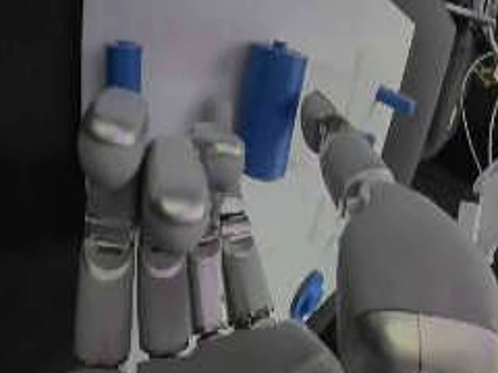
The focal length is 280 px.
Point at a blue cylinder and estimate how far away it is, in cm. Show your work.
Pixel: (274, 75)
Opposite edges: (239, 104), (294, 115)
Size in the image = sqrt((294 - 239)**2 + (115 - 104)**2) = 56 px
Actual size ~ 3.2 cm
Distance from the camera = focal length * actual size / size in the image = 280 * 3.2 / 56 = 16.0 cm
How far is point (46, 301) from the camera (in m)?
0.11
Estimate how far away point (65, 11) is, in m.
0.08
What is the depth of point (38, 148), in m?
0.09
